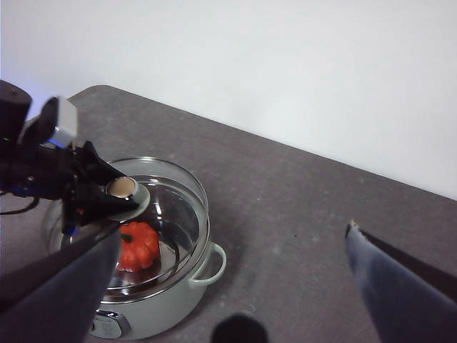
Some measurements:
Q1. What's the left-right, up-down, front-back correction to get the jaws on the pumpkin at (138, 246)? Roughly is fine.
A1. Left: 0.15 m, down: 0.21 m, forward: 0.30 m

